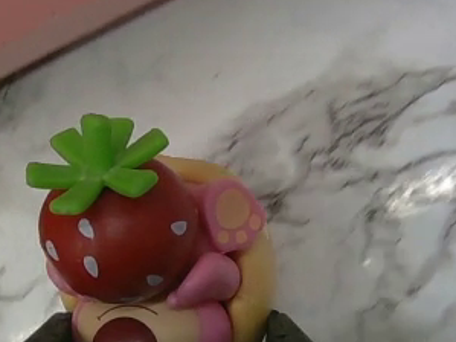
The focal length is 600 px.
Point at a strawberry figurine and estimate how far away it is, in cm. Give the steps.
Pixel: (118, 222)
Edge pixels: (94, 114), (136, 301)
Apparent size = sqrt((136 - 94)^2 + (301 - 114)^2) = 192 px
Real size ≈ 3.7 cm
Depth = focal length * real size / apparent size = 600 * 3.7 / 192 = 11.6 cm
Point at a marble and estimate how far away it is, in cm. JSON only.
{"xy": [439, 80], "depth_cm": 18.0}
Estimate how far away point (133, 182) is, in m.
0.110
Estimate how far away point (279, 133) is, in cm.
19.3
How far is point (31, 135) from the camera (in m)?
0.221
